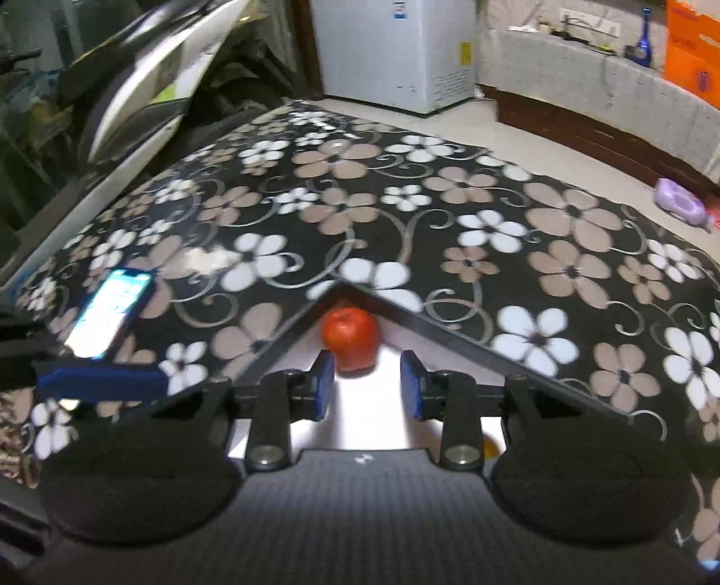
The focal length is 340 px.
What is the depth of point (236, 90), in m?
1.027
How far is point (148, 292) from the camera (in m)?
0.251
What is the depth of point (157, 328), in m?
0.229
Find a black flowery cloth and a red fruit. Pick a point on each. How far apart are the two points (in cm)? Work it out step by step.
Black flowery cloth: at (558, 277), depth ≈ 22.3 cm
Red fruit: at (351, 336), depth ≈ 17.2 cm
Difference in the image plane ≈ 15.6 cm
Depth difference = 22.3 - 17.2 = 5.1 cm
Distance = √(difference in the image plane² + depth difference²) = √(15.6² + 5.1²) = 16.4 cm
